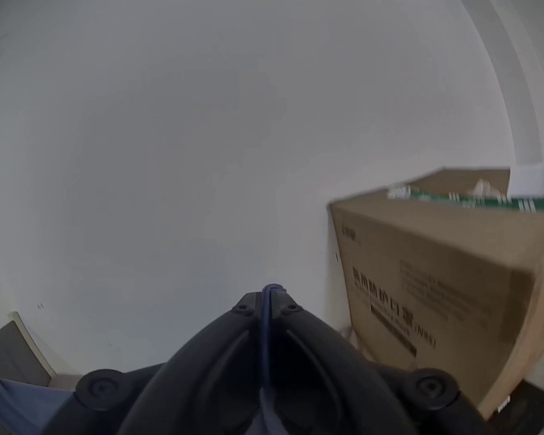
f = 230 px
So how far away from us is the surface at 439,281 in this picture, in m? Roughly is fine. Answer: About 0.28m from the camera.
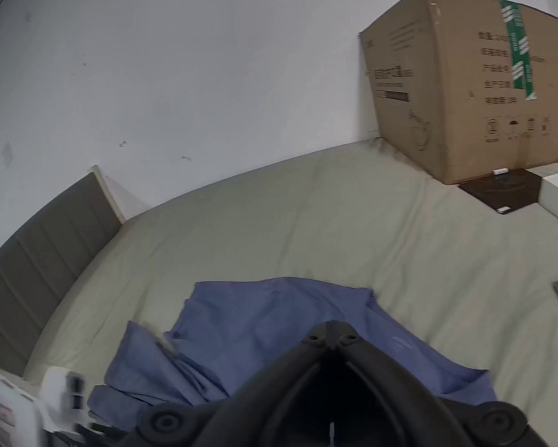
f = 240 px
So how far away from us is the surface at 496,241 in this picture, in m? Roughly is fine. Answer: About 0.29m from the camera.
